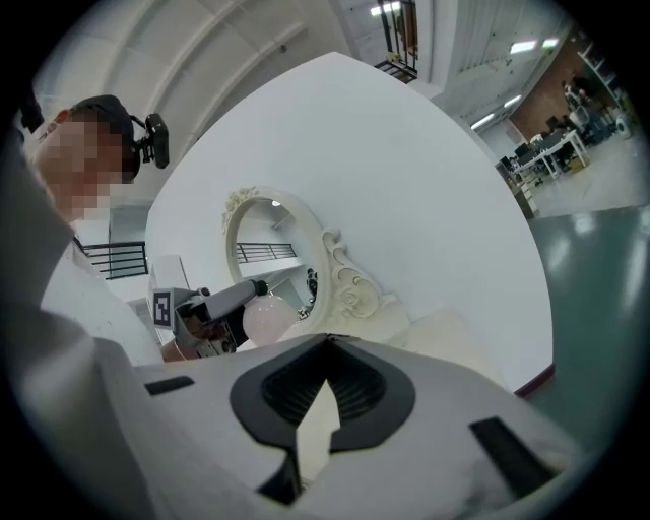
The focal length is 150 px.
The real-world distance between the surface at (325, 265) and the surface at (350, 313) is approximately 17.6 cm.
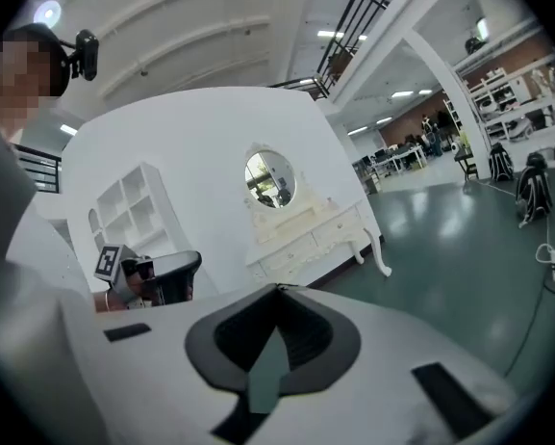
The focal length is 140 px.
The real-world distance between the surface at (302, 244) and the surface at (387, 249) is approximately 114.3 cm.
